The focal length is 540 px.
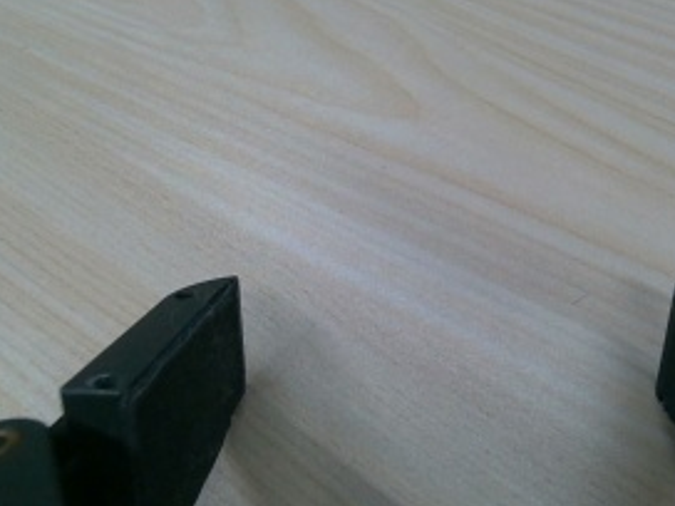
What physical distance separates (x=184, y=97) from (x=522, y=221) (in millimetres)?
93

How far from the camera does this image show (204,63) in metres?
0.154

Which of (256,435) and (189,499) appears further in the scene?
(256,435)

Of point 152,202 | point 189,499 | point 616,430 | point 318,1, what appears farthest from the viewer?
point 318,1

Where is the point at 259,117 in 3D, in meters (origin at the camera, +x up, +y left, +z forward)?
(0.035, 0.019, 0.142)

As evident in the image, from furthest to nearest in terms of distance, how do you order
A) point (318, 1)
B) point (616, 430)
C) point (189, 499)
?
point (318, 1) > point (616, 430) > point (189, 499)

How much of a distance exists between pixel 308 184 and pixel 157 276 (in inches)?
1.55

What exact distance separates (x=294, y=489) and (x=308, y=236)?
0.053 metres

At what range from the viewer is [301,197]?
0.129m

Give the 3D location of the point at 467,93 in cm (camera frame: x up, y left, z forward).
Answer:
(4.2, -3.5, 14.1)

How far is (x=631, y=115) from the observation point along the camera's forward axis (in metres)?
0.132

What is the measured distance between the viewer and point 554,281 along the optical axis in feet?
0.365

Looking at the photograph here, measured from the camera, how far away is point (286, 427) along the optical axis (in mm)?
102

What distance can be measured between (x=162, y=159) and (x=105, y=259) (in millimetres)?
29

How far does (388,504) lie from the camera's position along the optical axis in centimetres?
9.4

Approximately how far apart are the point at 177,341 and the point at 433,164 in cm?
8.1

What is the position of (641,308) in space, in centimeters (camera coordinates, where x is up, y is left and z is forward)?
(-1.2, -6.4, 10.6)

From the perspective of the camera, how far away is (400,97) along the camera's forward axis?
0.465 feet

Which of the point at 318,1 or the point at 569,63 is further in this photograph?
the point at 318,1

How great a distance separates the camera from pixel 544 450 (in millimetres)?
95

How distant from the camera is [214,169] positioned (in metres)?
0.135

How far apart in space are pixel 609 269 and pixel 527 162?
3.3 cm

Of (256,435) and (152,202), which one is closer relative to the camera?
(256,435)
